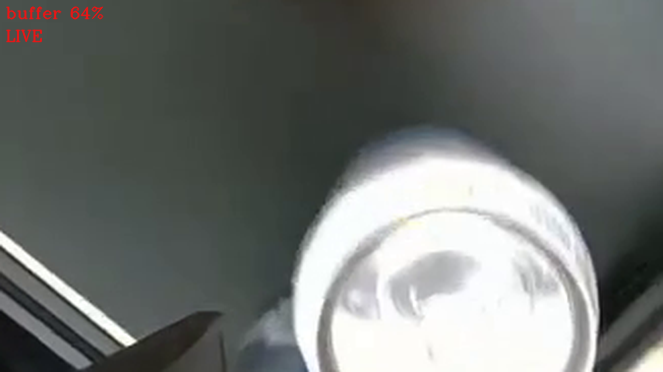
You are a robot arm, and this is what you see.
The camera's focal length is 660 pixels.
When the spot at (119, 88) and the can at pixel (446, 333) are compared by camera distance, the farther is the spot at (119, 88).
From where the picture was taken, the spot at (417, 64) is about 23.9 cm away.
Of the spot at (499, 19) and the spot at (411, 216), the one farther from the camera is the spot at (499, 19).
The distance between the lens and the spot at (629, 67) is 23.1 cm.
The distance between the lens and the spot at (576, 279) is 12.2 cm.
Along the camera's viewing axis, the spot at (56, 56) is 25.3 cm out.
